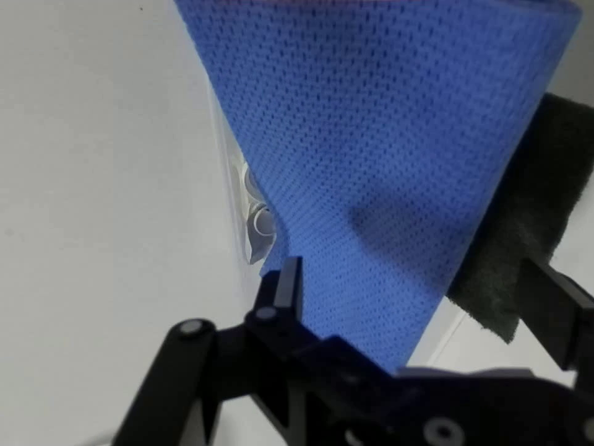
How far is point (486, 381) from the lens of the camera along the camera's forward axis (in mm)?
97

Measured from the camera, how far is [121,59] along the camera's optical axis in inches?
8.44

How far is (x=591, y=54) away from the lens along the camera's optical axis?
0.282m

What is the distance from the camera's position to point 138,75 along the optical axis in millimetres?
220

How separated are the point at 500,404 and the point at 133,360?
0.273 m

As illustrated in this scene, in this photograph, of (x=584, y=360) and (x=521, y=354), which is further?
(x=521, y=354)

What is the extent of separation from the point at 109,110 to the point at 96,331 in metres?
0.142

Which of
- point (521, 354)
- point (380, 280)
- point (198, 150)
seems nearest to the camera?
point (380, 280)

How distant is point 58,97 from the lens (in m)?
0.216

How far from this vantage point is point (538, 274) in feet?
0.471

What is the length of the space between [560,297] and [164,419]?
11.4cm

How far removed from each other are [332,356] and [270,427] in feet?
1.110

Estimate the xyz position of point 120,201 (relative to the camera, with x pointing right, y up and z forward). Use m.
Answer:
(-0.093, 0.011, 0.250)

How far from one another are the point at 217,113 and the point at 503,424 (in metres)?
0.198

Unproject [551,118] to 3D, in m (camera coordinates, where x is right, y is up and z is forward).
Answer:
(0.101, 0.041, 0.172)

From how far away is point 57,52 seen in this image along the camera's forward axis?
20.6 cm

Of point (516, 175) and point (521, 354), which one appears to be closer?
point (516, 175)

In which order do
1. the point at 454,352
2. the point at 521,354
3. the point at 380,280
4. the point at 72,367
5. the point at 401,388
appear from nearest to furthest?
the point at 401,388, the point at 380,280, the point at 72,367, the point at 521,354, the point at 454,352

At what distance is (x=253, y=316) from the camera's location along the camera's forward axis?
11.7 centimetres

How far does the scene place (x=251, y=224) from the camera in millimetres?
279

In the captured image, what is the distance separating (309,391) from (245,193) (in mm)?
183

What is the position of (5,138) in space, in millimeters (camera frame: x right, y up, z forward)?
(-133, 39, 219)

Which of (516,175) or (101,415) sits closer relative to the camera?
(516,175)
